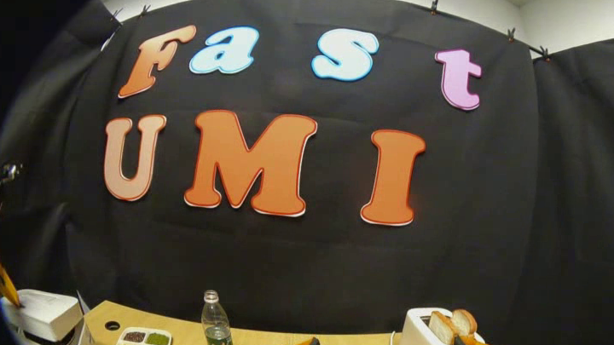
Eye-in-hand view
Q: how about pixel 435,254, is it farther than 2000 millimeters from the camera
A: No
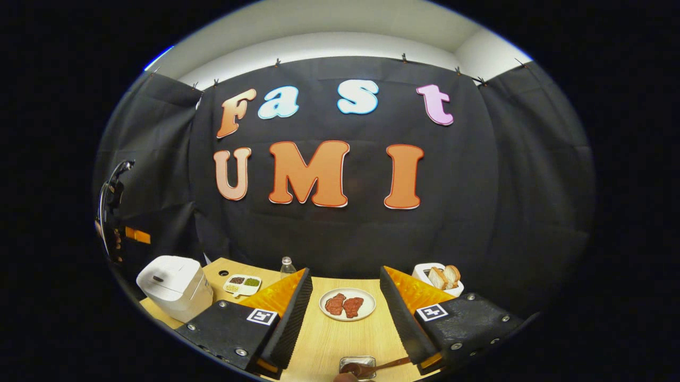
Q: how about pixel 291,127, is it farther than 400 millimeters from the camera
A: Yes
